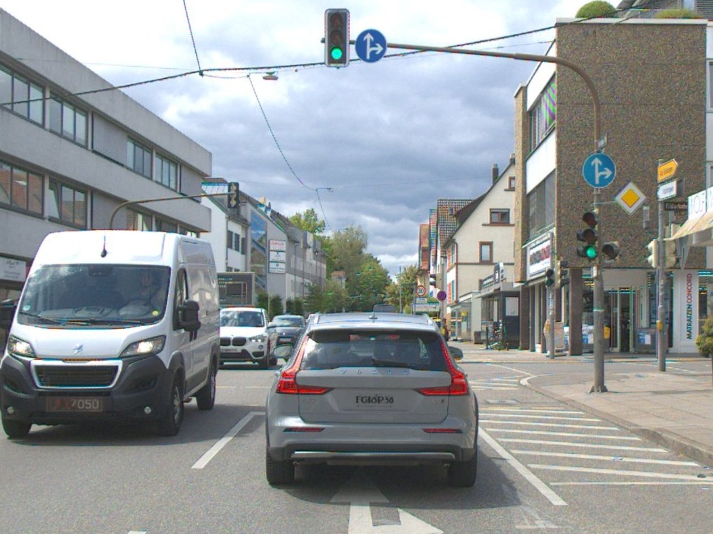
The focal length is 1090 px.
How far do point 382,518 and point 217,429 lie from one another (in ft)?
19.7

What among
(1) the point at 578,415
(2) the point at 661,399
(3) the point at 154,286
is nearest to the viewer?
(3) the point at 154,286

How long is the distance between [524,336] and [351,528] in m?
43.2

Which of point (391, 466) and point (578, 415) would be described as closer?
point (391, 466)

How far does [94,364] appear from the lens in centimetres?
1294

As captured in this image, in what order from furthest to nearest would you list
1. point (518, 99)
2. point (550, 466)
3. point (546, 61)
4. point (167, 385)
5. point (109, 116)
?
point (109, 116), point (518, 99), point (546, 61), point (167, 385), point (550, 466)

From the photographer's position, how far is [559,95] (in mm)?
37102

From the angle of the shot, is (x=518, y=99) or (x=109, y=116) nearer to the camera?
(x=518, y=99)

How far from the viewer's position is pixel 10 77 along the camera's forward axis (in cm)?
4427

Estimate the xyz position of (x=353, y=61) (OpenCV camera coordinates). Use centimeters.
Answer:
(-6, -355, 1995)

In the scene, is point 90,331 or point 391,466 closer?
point 391,466

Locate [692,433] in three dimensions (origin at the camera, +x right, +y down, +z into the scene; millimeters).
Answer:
(3934, 1859, 12625)

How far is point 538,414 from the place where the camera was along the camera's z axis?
52.7 feet

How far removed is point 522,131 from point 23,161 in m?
20.5

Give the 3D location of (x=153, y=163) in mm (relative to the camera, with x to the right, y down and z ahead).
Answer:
(-11560, -5656, 62885)

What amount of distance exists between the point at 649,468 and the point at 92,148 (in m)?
45.3

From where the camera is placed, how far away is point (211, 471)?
1031 cm

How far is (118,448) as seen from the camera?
1219 centimetres

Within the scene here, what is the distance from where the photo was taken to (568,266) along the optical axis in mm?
36764

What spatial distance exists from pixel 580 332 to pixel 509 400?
19.1 m

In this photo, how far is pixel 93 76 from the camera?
168 feet

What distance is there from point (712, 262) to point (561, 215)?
5395 mm

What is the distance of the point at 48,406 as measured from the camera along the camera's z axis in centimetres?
1278
